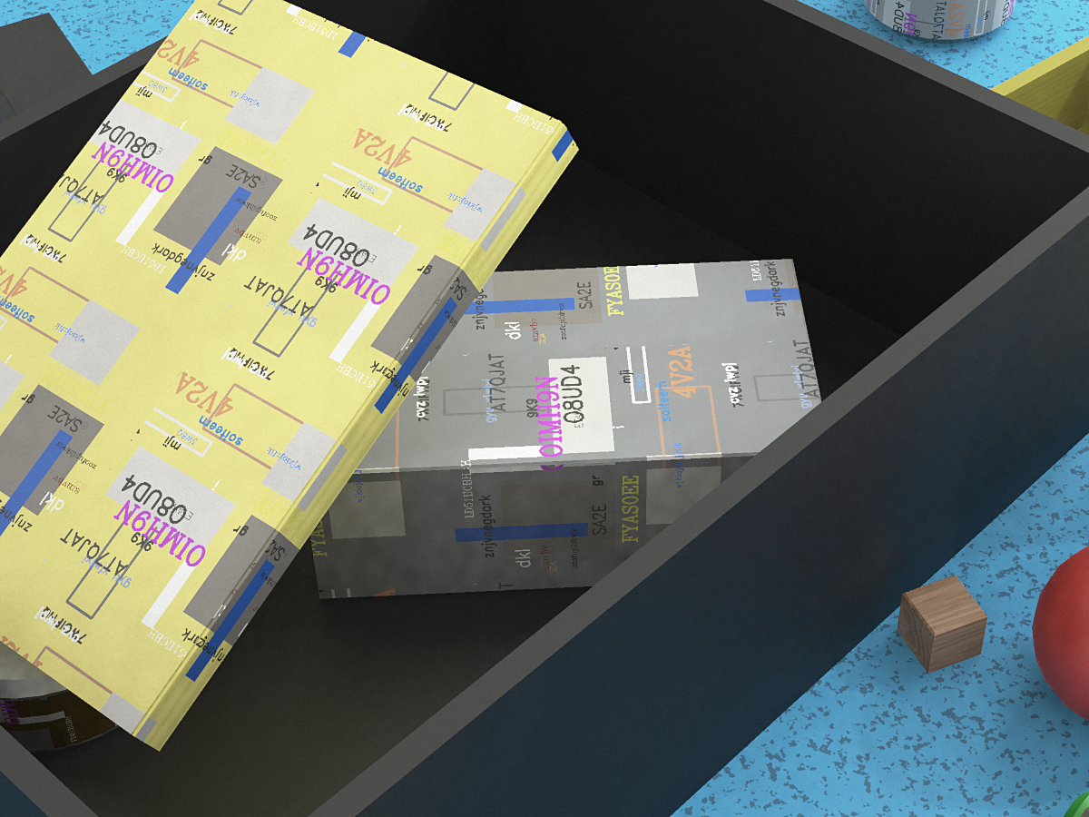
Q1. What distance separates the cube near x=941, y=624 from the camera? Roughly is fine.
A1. About 66 cm from the camera.

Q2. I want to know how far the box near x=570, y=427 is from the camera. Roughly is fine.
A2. That's 67 cm.

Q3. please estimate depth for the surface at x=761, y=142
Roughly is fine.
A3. 79 cm from the camera.

